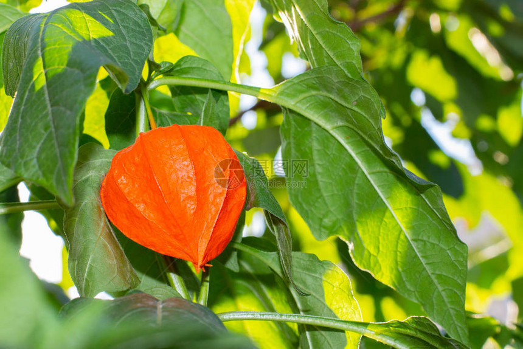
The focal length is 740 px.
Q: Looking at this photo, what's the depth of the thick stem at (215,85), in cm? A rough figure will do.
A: roughly 28 centimeters
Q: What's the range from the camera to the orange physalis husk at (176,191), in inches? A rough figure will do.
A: roughly 9 inches
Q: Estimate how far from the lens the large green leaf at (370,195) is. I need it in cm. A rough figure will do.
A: roughly 30 centimeters
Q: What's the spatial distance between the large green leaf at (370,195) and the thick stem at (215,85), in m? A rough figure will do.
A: roughly 0.08 meters
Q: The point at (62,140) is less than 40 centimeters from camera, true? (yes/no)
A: yes
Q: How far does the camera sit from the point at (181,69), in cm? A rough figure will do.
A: roughly 28 centimeters
